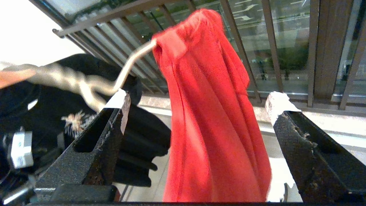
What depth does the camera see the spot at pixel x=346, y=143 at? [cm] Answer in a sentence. Along the camera's viewing axis, the spot at pixel x=346, y=143 is 95.8 centimetres out.
